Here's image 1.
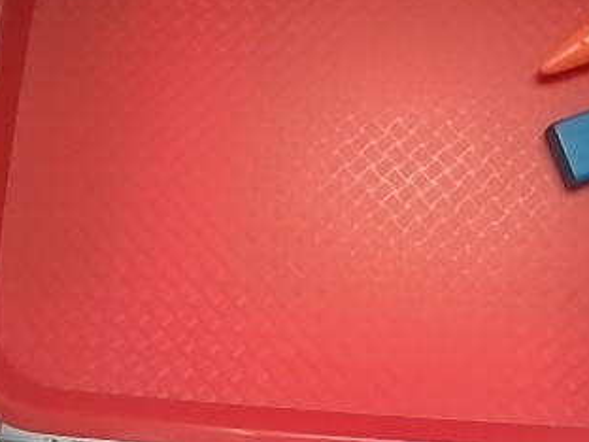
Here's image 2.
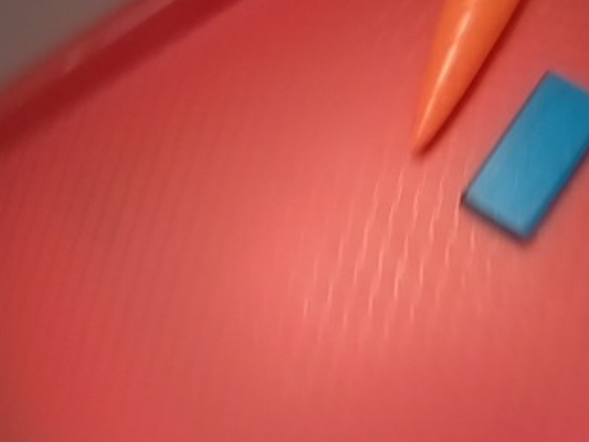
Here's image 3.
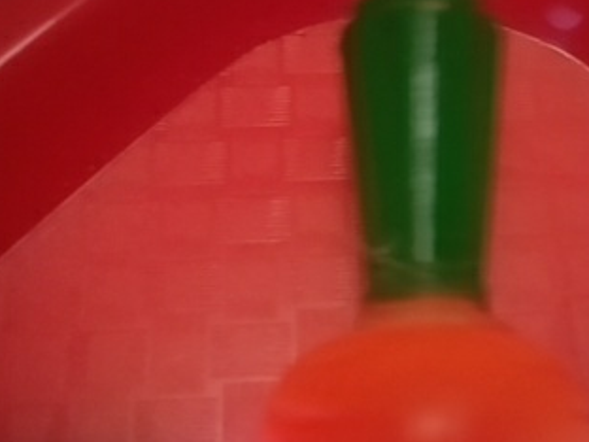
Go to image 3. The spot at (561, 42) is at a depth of 8.7 cm.
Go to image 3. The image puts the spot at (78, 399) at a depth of 7.5 cm.
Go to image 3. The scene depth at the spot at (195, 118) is 9.1 cm.
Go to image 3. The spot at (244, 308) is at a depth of 7.9 cm.
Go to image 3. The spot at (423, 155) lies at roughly 7.5 cm from the camera.
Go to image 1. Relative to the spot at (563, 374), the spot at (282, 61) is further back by 4.3 cm.
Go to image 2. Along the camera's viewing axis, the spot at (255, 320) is 25.4 cm out.
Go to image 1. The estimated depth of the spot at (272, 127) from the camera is 30.8 cm.
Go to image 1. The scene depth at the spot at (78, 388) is 29.8 cm.
